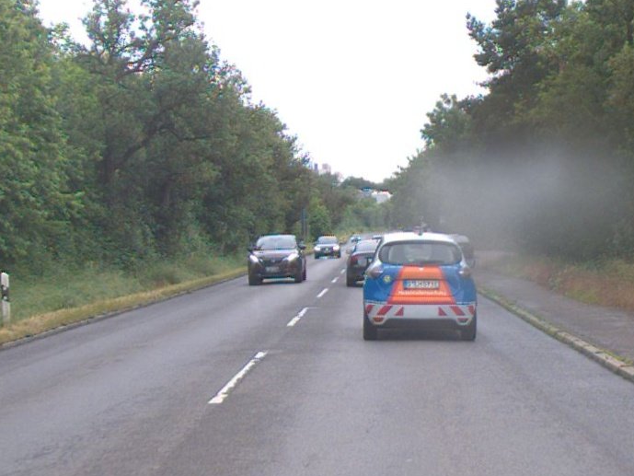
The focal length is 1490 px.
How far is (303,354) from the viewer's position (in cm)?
1923

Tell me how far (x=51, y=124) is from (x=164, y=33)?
13401mm

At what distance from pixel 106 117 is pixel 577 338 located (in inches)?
1286

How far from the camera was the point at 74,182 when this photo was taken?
5022cm

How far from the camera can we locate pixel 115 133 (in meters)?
51.2

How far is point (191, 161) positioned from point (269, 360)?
160 feet

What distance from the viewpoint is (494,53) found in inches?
2399

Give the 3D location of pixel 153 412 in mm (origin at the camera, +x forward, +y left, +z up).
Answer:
(13486, 1461, -1488)

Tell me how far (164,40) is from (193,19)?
4.24 ft

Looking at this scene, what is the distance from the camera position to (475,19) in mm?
62054

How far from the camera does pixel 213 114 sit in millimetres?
53956

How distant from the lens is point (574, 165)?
51251 millimetres

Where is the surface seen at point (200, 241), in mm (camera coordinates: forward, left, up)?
(77672, 6004, -157)

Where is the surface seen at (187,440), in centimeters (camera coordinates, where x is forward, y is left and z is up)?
(1122, 97, -145)

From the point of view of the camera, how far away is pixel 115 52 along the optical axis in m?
54.3

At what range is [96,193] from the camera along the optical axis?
5116cm
